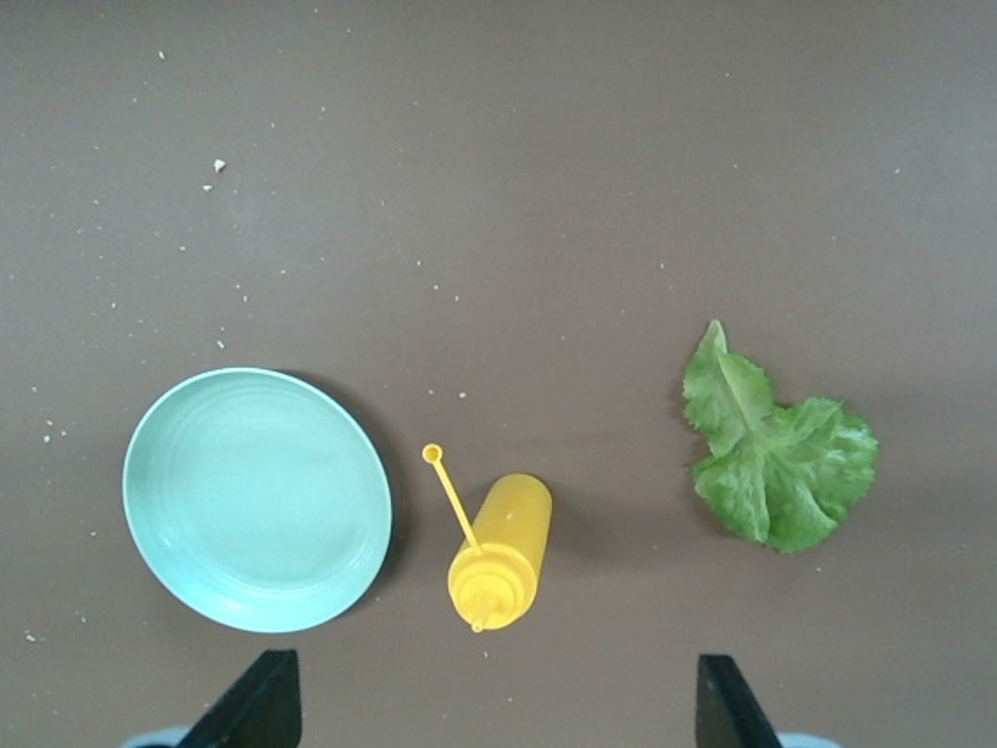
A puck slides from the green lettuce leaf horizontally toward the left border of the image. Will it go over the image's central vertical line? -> yes
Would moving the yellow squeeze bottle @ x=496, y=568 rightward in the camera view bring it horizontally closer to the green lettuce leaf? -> yes
